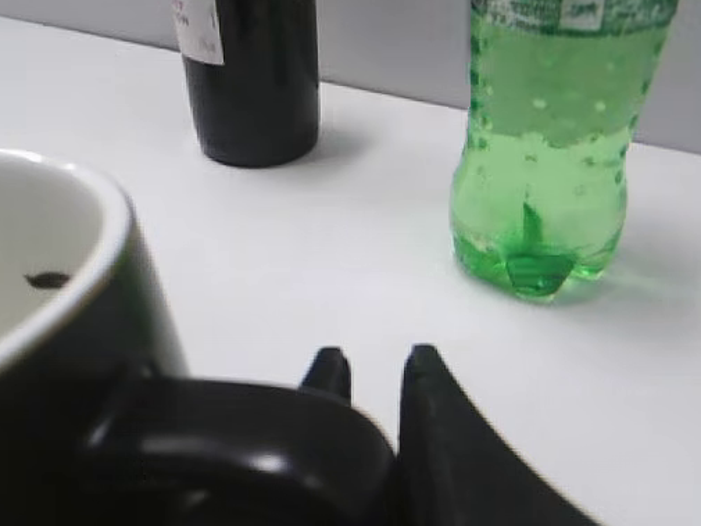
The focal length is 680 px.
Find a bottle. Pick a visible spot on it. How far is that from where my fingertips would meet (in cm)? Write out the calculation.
Where the fingertips would meet: pixel (378, 402), depth ≈ 12.1 cm
Bottle: pixel (245, 6), depth ≈ 26.9 cm
Forward = object depth - fingertip depth = 26.9 - 12.1 = 14.8 cm
Right of the fingertips ≈ -5.4 cm
Down from the fingertips ≈ -12.5 cm
Total distance = sqrt(forward^2 + right^2 + down^2) = sqrt(14.8^2 + (-5.4)^2 + (-12.5)^2) = 20.1 cm
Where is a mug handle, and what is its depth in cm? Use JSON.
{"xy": [290, 461], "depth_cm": 6.8}
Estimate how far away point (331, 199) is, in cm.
28.9
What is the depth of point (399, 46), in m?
0.365
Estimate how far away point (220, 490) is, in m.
0.067
